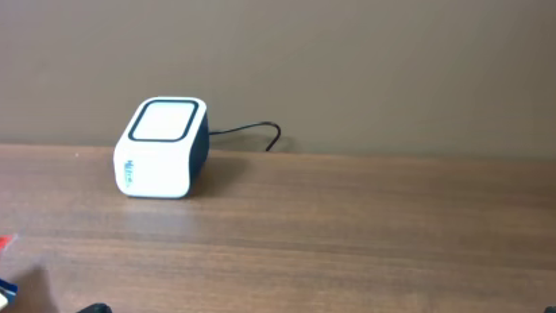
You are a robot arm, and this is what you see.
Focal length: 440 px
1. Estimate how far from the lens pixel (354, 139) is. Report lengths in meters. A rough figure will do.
0.63 meters
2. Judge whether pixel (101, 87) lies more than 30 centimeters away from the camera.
yes
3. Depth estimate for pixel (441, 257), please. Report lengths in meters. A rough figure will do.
0.40 meters
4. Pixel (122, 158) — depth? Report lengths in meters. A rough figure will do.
0.52 meters
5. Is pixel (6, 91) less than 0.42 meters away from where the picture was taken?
no
